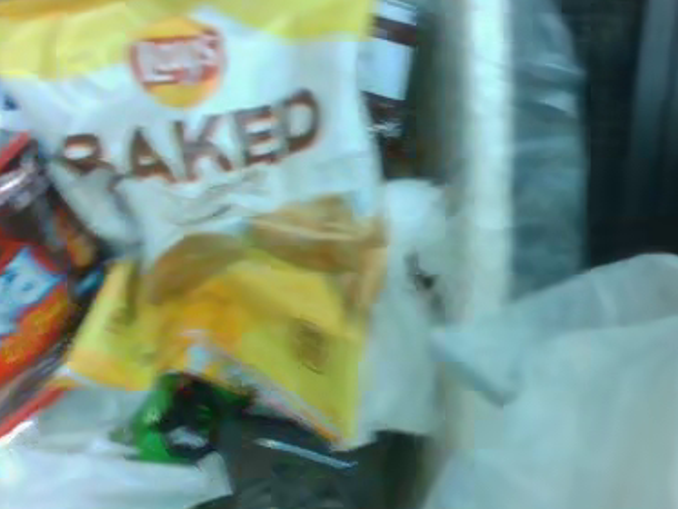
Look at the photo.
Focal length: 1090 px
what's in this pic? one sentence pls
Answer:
A blurry close-up of a Lay's Baked chip bag lying among other wrappers and crumpled white material.
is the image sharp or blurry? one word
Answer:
Blurry
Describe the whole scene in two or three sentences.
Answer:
A yellow and white Lay's Baked bag lies at the upper left on top of other packaging, including a red wrapper at the left edge and something green and black below. A pale vertical strip runs down to the right of the bag. Crumpled whitish material fills the lower right, with a dark area above it.
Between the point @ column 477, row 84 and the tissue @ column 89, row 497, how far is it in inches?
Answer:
8.6 inches.
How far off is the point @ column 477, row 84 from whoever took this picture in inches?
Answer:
14.9 inches.
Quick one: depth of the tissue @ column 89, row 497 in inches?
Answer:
17.0 inches.
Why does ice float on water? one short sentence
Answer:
Ice is less dense than liquid water.
